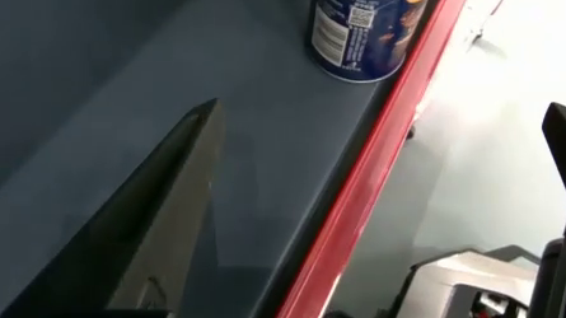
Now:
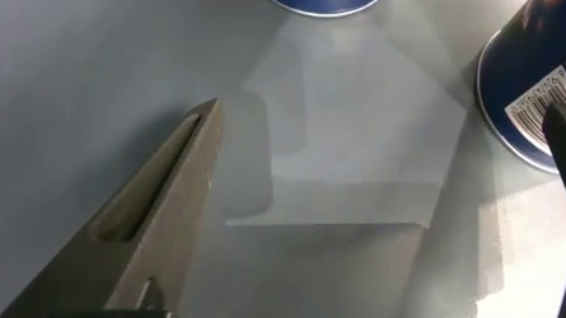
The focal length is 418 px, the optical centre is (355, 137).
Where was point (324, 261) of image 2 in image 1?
[220, 96]
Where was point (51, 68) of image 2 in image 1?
out of view
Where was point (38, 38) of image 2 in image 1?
out of view
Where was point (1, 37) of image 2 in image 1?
out of view
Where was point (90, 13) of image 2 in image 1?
out of view
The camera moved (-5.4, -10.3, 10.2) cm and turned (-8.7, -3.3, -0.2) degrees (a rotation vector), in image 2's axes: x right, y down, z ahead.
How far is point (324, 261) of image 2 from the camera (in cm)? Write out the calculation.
In image 1: (220, 96)
Lens distortion: small
Corrected for the turn = (220, 96) rotated by (8.7, 3.3, 0.2) degrees = (243, 31)
Disparity in y = 31 - 261 = -230 px
Pixels from centre = 31 - 137 = -106 px
Depth = (focal length * move down - pixels from centre * move ahead) / disparity = (418 * (-10.3) - (-106) * 10.2) / (-230) = (-4305.4 - (-1081.2)) / (-230) = -3224.2 / (-230) = 14.0 cm
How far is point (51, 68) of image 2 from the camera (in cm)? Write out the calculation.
In image 1: out of view, so can't triangulate
Depth by eye ≈ 15.1 cm
